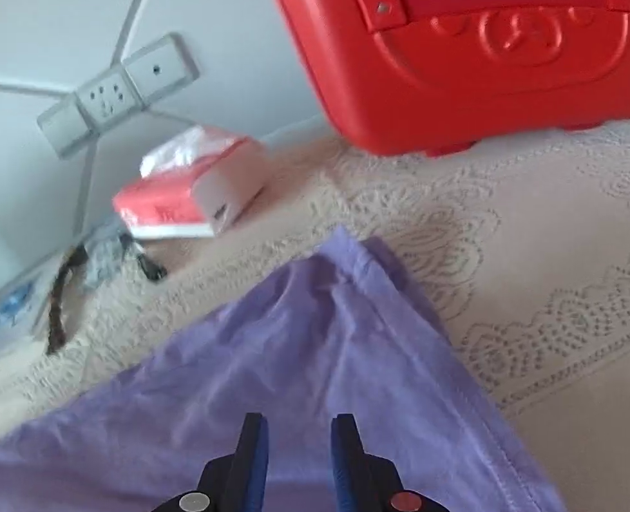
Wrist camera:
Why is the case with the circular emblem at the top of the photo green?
The case is not green; it is red.
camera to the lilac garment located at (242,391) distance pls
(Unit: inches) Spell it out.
seven inches
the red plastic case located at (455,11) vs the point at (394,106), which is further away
the point at (394,106)
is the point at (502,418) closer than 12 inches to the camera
yes
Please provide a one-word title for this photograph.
Fabric
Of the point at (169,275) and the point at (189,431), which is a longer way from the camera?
the point at (169,275)
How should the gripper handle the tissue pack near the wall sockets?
It should grasp the pack gently by its sides to avoid crushing it or pulling on the exposed tissue.
